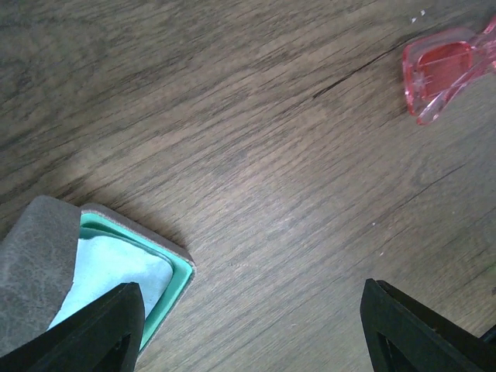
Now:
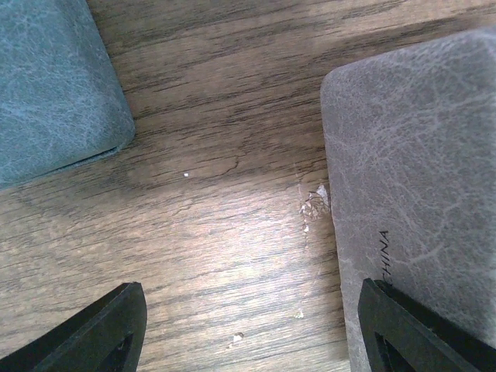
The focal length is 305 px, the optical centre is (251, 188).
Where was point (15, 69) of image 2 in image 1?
out of view
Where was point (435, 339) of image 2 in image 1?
on the gripper
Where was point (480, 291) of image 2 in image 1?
out of view
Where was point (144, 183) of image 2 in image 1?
out of view
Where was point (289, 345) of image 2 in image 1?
out of view
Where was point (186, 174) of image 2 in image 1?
out of view
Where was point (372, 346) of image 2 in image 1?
on the gripper
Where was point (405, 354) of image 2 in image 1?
on the gripper
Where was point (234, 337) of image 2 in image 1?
out of view
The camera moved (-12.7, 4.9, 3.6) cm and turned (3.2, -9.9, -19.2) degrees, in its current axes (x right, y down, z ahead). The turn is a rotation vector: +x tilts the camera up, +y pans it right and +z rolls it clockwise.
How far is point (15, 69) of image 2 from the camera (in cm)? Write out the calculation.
Same point in image 1: out of view, so can't triangulate
Depth ≈ 8.3 cm
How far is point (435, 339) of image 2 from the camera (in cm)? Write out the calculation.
Same point in image 1: it moves with the camera, so can't triangulate
Depth ≈ 5.8 cm
